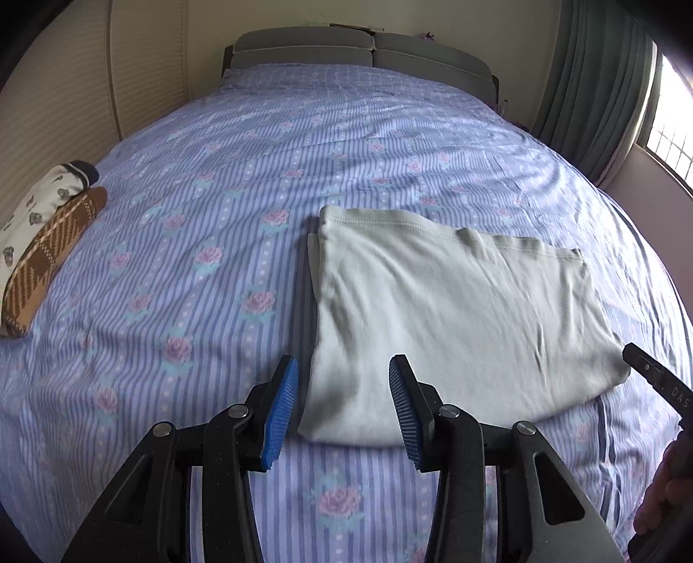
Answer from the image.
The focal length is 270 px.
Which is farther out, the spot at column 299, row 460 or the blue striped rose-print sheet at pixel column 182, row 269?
blue striped rose-print sheet at pixel column 182, row 269
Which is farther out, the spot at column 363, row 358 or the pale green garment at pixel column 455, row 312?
pale green garment at pixel column 455, row 312
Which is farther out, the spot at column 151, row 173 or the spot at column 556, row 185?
spot at column 556, row 185
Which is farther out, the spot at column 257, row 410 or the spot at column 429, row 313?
spot at column 429, row 313
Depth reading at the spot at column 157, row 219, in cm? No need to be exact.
22
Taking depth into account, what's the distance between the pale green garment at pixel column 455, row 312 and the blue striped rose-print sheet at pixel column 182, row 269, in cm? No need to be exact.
22
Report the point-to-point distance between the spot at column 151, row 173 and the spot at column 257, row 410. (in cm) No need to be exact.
39
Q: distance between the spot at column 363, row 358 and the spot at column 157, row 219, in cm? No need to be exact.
24
